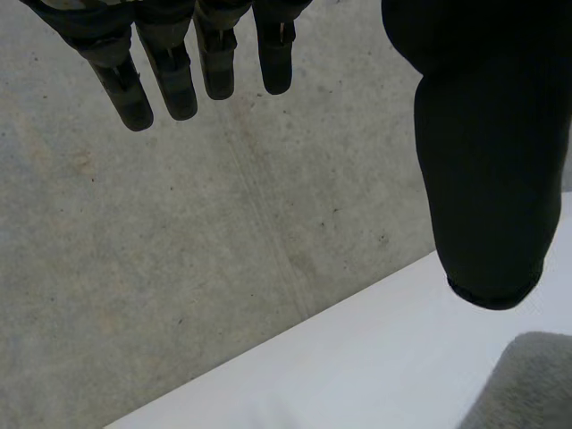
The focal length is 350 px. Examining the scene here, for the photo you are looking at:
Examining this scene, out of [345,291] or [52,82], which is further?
[345,291]

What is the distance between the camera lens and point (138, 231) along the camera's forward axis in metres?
0.587

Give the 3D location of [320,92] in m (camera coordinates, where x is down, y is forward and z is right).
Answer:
(-0.249, 0.697, 0.067)

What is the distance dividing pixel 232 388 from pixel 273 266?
0.218 m

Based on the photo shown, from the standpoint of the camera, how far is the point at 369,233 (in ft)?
2.348

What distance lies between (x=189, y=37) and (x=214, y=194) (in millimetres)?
283

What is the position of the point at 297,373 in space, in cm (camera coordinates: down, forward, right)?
(22.0, 49.3, 1.4)

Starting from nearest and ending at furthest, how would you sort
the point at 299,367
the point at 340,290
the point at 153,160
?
the point at 299,367 < the point at 153,160 < the point at 340,290

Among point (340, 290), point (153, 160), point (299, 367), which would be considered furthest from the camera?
point (340, 290)

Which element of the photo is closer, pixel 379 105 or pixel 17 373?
pixel 17 373

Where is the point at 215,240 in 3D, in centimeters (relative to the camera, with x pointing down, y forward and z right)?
(4.2, 62.4, -12.6)

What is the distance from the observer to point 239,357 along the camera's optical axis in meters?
0.615

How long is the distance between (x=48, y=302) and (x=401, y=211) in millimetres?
662

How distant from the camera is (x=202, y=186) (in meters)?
0.622

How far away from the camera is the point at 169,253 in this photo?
1.969 ft

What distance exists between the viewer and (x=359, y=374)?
17.07 inches

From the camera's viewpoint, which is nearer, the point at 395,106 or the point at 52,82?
the point at 52,82

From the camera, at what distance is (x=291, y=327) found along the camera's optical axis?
656 millimetres

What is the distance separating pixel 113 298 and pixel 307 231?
0.357 m

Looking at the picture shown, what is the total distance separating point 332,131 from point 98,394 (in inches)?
24.39

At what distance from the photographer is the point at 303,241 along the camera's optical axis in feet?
2.207

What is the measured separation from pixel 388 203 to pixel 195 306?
43.2 cm

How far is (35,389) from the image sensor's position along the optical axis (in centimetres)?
53.4
